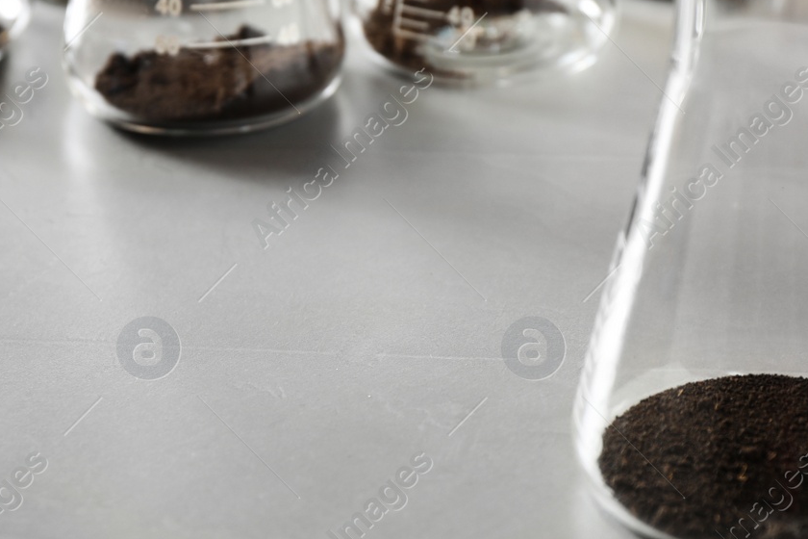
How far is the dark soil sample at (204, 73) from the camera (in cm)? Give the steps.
Opposite edges: (98, 91), (343, 41)
Actual size: about 5.0 cm
Size in the image = sqrt((343 - 98)^2 + (91 - 41)^2) = 250 px
Focal length: about 4090 px
Depth = focal length * actual size / size in the image = 4090 * 5.0 / 250 = 81.8 cm
